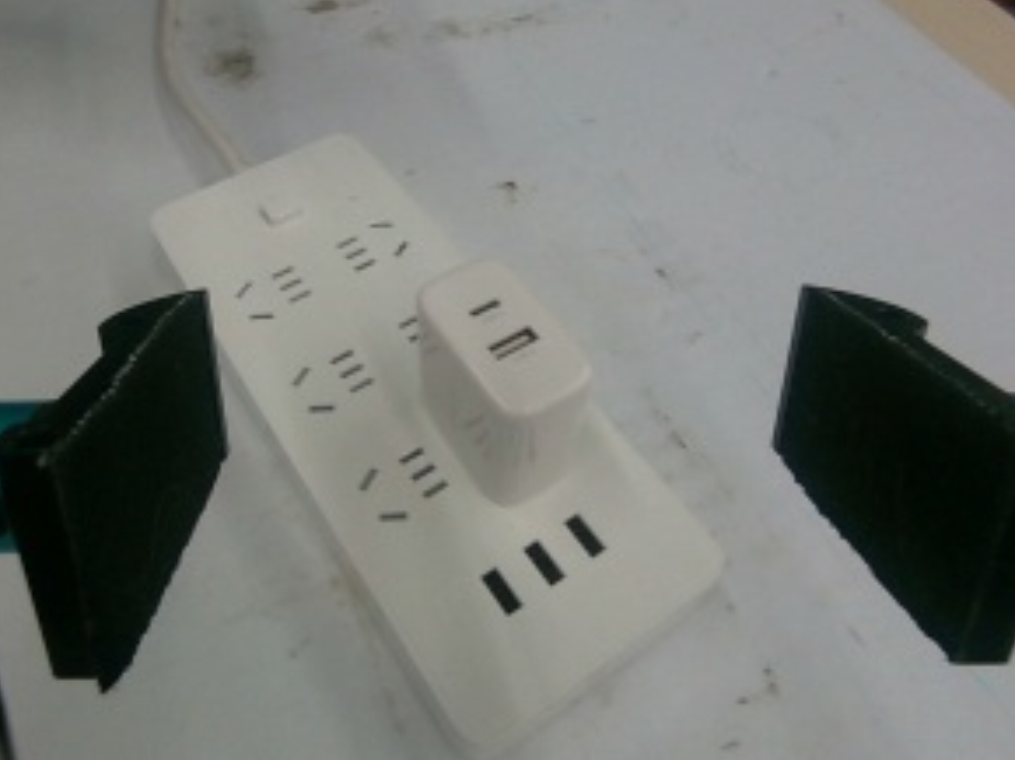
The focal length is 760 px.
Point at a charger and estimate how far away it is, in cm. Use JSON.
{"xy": [505, 369], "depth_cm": 18.5}
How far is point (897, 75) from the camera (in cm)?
36.9
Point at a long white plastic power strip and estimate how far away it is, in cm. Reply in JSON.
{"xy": [526, 593], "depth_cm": 19.8}
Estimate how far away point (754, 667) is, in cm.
21.6
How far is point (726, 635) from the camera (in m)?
0.22
